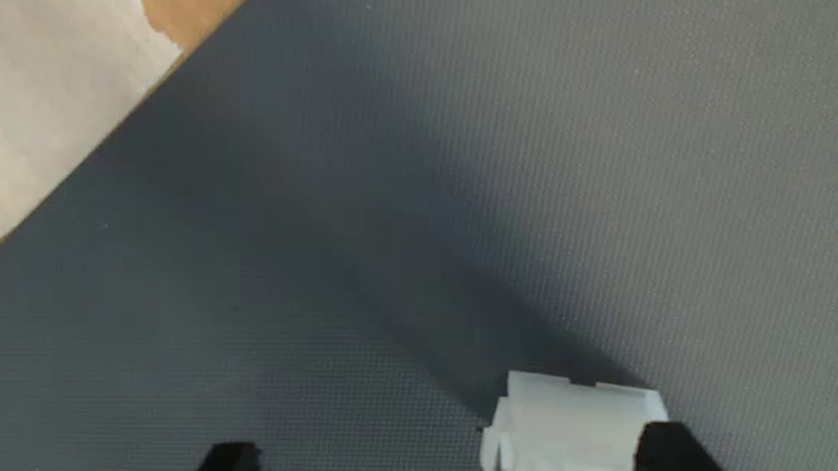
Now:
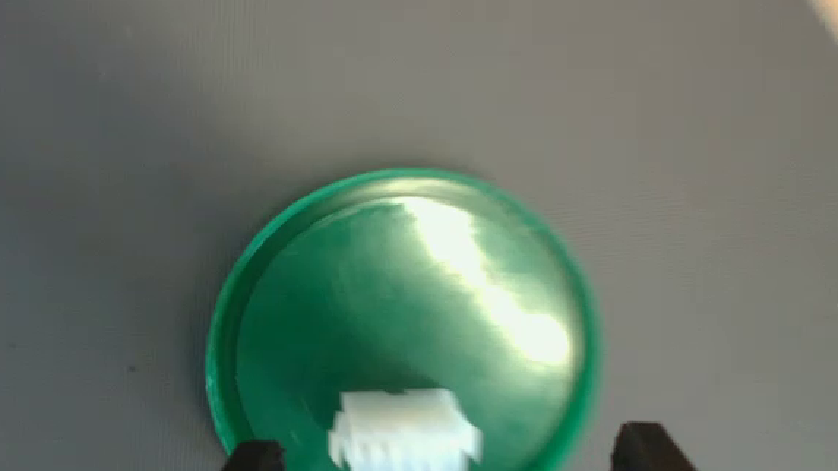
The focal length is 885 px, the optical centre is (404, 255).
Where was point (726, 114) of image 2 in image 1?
out of view
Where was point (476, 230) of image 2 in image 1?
out of view
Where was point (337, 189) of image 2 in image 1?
out of view
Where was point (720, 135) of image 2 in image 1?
out of view
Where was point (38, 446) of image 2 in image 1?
[831, 284]
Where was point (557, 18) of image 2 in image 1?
out of view
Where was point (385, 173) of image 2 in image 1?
out of view
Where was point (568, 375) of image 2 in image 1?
out of view
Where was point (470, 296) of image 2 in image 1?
out of view
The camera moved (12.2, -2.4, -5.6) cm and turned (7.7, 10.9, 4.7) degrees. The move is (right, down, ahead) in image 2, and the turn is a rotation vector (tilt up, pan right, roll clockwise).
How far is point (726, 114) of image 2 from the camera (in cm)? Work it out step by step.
Match in image 1: out of view, so can't triangulate
Depth by eye ≈ 20.2 cm
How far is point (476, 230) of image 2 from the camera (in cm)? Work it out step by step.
Match in image 1: out of view, so can't triangulate
Depth by eye ≈ 20.0 cm
